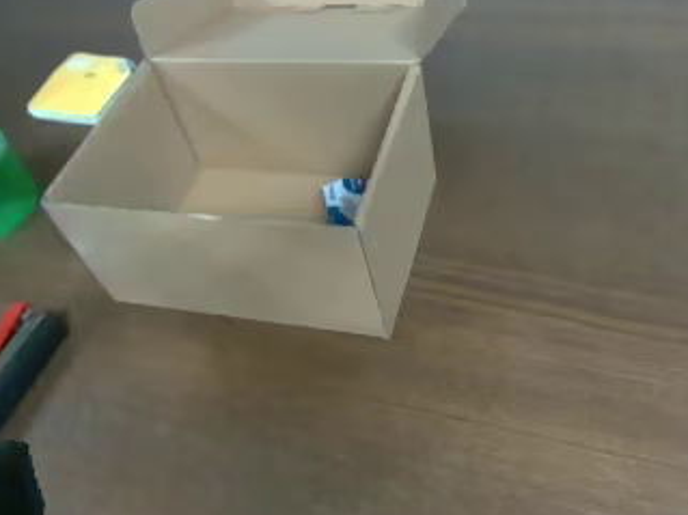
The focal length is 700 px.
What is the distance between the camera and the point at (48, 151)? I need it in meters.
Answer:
0.610 meters
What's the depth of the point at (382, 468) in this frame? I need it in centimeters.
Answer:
36.7 centimeters
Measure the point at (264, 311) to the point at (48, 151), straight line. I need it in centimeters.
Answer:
29.8 centimeters
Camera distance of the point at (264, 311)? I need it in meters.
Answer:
0.434 meters
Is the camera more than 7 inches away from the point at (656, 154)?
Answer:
Yes
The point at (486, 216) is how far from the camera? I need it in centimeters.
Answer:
46.1 centimeters
